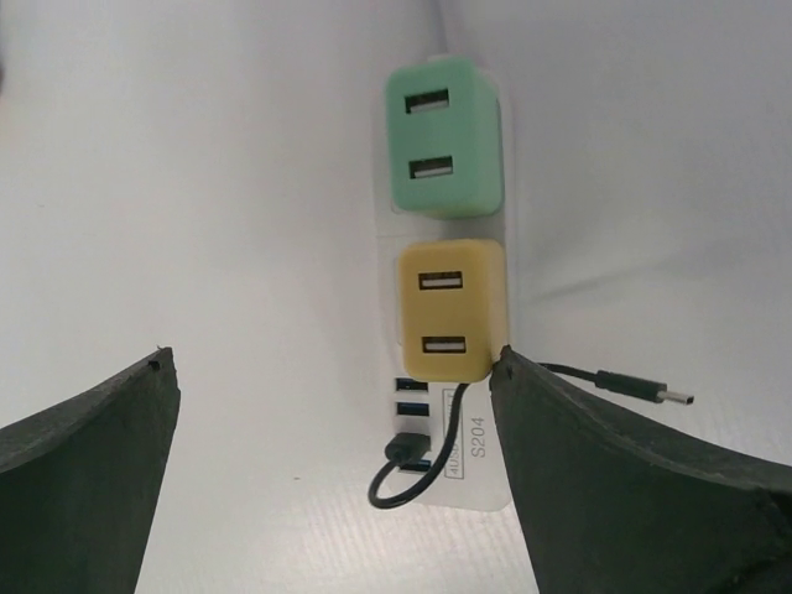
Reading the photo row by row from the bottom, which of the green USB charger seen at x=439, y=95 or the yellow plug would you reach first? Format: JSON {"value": "the yellow plug"}
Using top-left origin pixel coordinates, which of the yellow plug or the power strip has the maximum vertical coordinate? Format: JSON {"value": "the power strip"}
